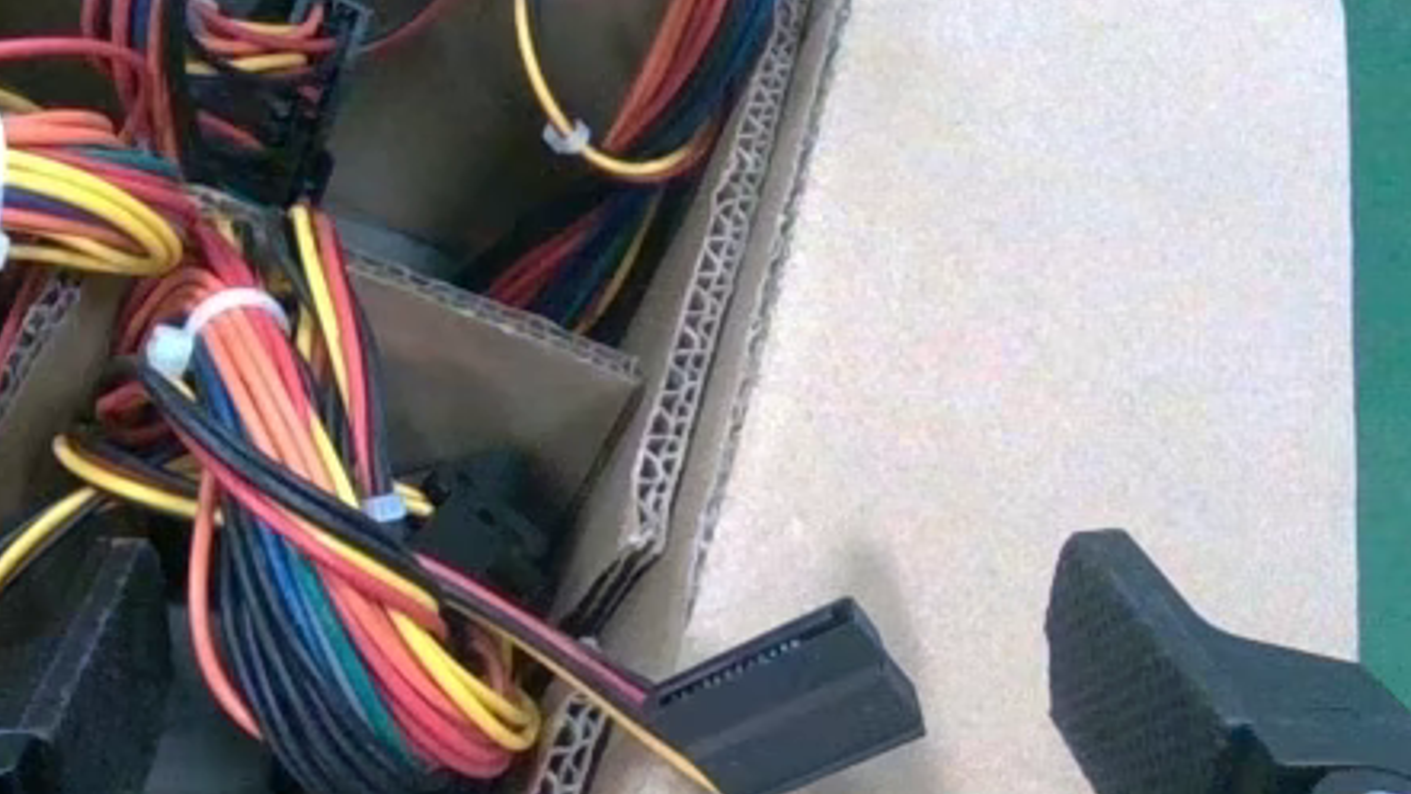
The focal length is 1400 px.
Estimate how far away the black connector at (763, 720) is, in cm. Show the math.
Actual span ≈ 2.3 cm
Edge pixels: (686, 756), (893, 662)
Span in pixels = √((893 − 686)² + (756 − 662)²) = 227 px
Distance from the camera = focal length × actual span ÷ span in pixels = 1400 × 2.3 ÷ 227 = 14.2 cm
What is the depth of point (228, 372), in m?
0.145
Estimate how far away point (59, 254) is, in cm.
14.7
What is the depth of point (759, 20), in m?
0.221
